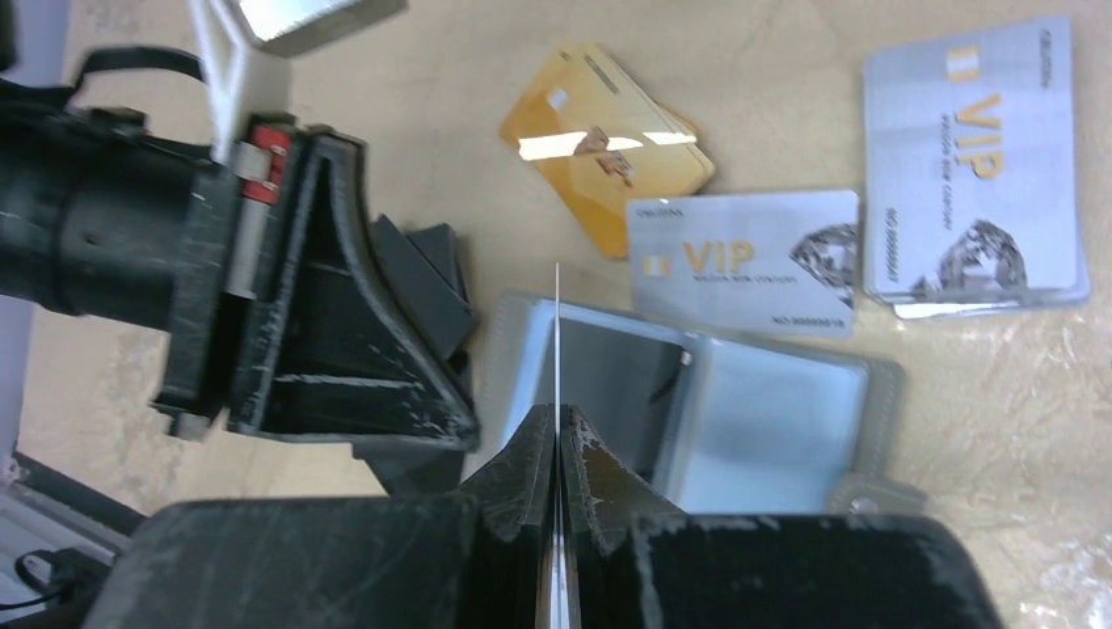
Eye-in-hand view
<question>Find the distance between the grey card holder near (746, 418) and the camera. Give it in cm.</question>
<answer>22.0 cm.</answer>
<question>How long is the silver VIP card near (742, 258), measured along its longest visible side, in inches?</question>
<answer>3.3 in.</answer>
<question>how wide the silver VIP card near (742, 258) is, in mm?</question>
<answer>52 mm.</answer>
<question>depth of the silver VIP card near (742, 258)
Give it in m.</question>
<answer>0.221 m.</answer>
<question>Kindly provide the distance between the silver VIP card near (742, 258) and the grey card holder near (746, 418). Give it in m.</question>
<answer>0.062 m.</answer>
